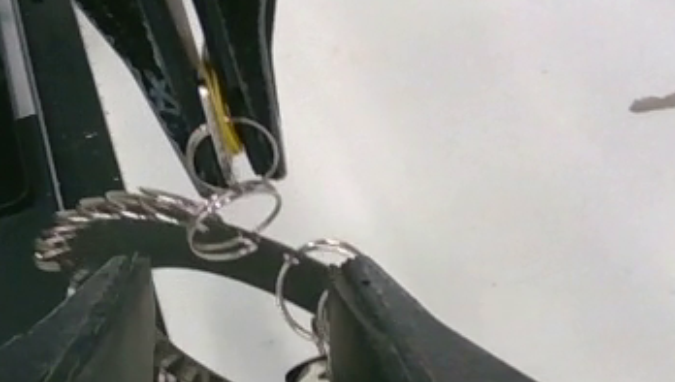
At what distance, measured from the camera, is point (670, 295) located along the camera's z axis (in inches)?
15.55

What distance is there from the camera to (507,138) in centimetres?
44.9

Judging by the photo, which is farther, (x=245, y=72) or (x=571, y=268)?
(x=571, y=268)

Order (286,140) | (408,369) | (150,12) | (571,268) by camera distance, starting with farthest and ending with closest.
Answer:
(286,140) → (571,268) → (150,12) → (408,369)

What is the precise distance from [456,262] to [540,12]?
176 mm

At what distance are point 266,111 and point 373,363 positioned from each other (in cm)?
7.9

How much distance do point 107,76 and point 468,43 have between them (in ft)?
0.697

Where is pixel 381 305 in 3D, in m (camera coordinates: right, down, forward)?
(0.006, 0.015, 0.115)

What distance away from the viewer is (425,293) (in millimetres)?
399

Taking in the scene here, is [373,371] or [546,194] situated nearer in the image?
[373,371]

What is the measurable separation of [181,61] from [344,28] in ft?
1.158

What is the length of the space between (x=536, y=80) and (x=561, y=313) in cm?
14.0

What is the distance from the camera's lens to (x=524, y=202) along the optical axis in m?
0.426

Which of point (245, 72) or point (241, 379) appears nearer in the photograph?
point (245, 72)

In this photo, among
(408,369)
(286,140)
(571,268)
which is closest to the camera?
(408,369)

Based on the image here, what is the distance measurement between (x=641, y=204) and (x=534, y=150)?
0.188 ft

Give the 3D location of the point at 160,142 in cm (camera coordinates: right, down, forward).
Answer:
(-9.9, -2.7, 45.8)

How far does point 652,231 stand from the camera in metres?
0.414

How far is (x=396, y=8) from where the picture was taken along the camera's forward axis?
1.666 ft

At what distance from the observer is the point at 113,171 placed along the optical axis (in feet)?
1.475

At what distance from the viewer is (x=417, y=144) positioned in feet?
1.474

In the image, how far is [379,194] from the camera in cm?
43.2

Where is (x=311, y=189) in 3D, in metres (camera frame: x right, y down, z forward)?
(-0.015, -0.001, 0.436)
